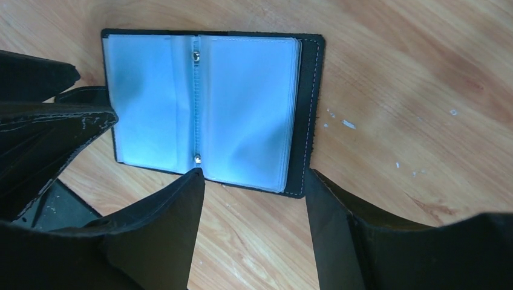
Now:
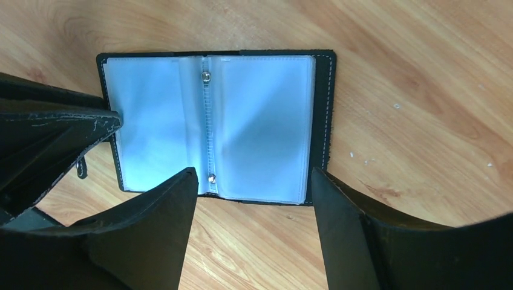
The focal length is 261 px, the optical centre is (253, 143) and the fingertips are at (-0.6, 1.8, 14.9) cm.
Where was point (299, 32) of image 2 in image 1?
[342, 32]
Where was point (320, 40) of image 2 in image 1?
[364, 40]
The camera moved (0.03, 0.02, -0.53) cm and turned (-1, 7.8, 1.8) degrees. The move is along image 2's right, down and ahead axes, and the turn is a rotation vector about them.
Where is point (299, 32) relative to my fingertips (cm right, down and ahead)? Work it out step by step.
Same point in image 1: (342, 32)
Lens distortion: small
With the camera's turn undone = (342, 32) rotated by (1, -7.8, -1.8) degrees = (301, 28)
Parallax in y = 28 - 32 = -4 px, too small to triangulate
Estimated depth ≈ 15.2 cm
Right of the camera = (x - centre x) × depth / focal length = (299 - 253) × 15.2 / 261 = 2.7 cm
Down from the camera = (y - centre y) × depth / focal length = (32 - 143) × 15.2 / 261 = -6.5 cm
From the fingertips = (right, down, depth) - fingertips = (2.7, -6.5, 15.2) - (-0.6, 1.8, 14.9) = (3.3, -8.3, 0.3) cm
Would the fingertips close on that exact spot? no
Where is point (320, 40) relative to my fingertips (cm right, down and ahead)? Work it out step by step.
Same point in image 1: (364, 40)
Lens distortion: small
With the camera's turn undone = (364, 40) rotated by (1, -7.8, -1.8) degrees = (322, 37)
Parallax in y = 37 - 40 = -3 px, too small to triangulate
Estimated depth ≈ 15.2 cm
Right of the camera = (x - centre x) × depth / focal length = (320 - 253) × 15.2 / 261 = 3.9 cm
Down from the camera = (y - centre y) × depth / focal length = (40 - 143) × 15.2 / 261 = -6.0 cm
From the fingertips = (right, down, depth) - fingertips = (3.9, -6.0, 15.2) - (-0.6, 1.8, 14.9) = (4.5, -7.8, 0.3) cm
Would the fingertips close on that exact spot? no
